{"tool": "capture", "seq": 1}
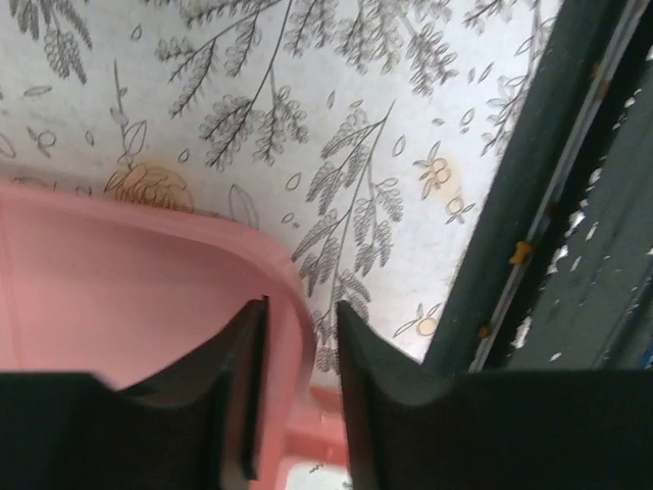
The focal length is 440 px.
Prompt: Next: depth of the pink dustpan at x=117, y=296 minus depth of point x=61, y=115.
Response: The gap is 26mm.

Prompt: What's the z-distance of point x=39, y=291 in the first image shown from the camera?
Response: 155mm from the camera.

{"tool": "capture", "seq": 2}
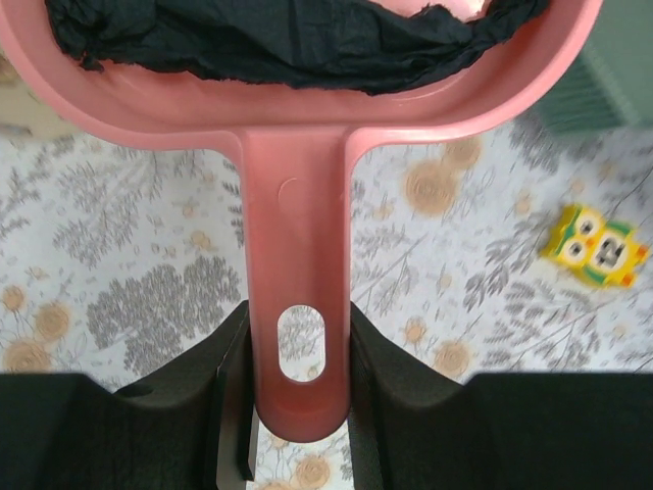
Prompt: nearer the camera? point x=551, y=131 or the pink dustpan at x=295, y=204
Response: The pink dustpan at x=295, y=204 is nearer the lens.

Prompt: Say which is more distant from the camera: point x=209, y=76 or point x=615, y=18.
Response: It would be point x=615, y=18.

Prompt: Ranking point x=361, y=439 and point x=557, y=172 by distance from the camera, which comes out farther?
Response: It's point x=557, y=172.

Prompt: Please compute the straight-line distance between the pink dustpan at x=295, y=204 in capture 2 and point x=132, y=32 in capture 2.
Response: It's about 62mm.

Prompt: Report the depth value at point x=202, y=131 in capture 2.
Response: Approximately 103mm.

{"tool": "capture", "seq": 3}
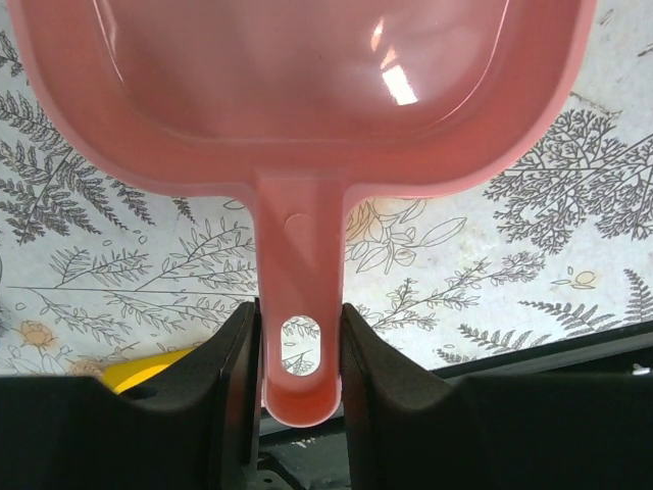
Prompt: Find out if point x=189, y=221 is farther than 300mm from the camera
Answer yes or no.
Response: No

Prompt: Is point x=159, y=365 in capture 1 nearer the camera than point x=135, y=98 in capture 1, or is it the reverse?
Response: Point x=135, y=98 in capture 1, by the look of it.

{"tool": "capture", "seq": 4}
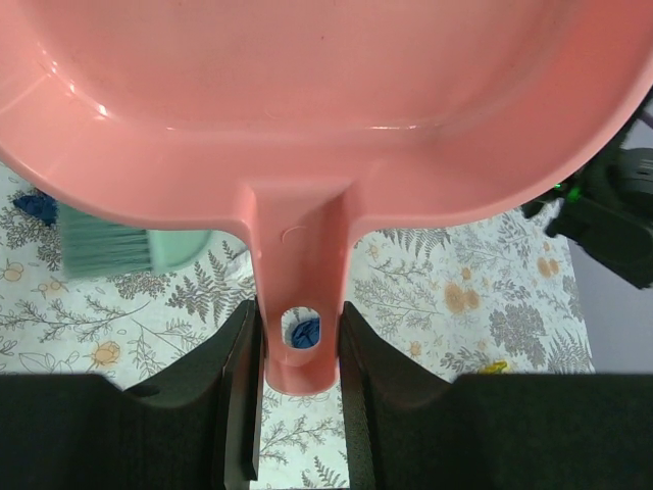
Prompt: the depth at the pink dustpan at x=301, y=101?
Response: It's roughly 117mm from the lens.

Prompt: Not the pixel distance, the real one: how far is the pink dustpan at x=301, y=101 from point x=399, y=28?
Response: Close to 30mm.

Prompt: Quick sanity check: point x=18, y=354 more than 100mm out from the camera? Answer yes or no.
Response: Yes

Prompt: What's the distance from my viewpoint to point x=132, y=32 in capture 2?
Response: 110mm, roughly.

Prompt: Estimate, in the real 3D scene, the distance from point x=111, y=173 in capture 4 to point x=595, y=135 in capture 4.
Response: Around 111mm, point to point.

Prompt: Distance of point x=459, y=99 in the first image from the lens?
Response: Roughly 142mm from the viewpoint.

